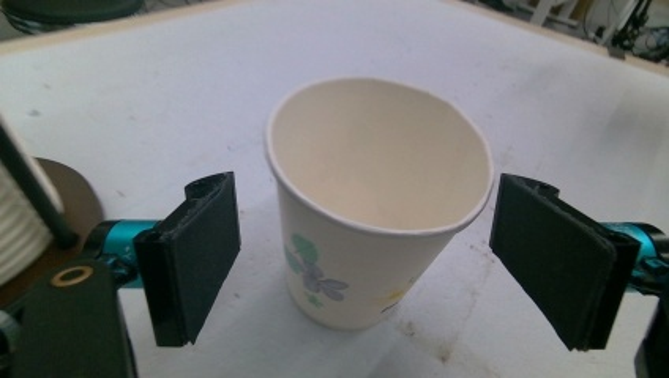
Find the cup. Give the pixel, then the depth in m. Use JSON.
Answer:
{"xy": [355, 260], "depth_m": 0.091}

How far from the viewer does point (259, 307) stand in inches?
5.72

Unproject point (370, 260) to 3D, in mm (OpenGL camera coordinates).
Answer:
(9, -19, -90)

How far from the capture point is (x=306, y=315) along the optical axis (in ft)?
0.474

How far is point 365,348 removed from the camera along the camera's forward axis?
138 millimetres

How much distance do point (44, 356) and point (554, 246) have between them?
0.094m

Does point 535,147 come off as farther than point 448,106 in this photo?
Yes

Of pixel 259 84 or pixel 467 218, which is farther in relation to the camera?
pixel 259 84

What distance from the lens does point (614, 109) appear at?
0.323 m

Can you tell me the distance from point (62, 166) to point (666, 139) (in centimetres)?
44.7

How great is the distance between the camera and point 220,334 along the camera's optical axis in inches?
5.33

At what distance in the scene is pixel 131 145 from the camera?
20.6 centimetres

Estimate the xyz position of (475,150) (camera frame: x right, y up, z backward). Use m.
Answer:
(0.042, 0.012, -0.103)

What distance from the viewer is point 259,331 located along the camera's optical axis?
138 millimetres

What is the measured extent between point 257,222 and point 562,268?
0.136 metres

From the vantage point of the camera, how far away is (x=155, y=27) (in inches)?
12.80

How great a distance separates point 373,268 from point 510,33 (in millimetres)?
471

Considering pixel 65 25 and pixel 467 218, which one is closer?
pixel 467 218
